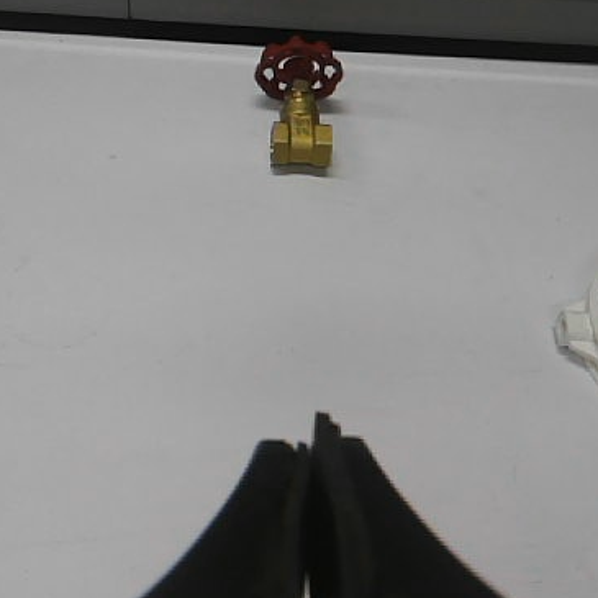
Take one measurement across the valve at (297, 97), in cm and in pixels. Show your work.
Actual span ≈ 7.4 cm
Edge pixels: (295, 162), (300, 37)
Span in the image = √((300 − 295)² + (162 − 37)²) = 125 px
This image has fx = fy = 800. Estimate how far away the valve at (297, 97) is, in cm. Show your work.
Depth = focal length × actual span / span in the image = 800 × 7.4 / 125 = 47.4 cm
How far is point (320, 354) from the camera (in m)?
0.387
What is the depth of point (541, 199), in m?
0.472
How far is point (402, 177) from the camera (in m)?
0.472
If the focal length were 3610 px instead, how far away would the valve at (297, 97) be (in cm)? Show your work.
Depth = focal length × actual span / span in the image = 3610 × 7.4 / 125 = 213.7 cm
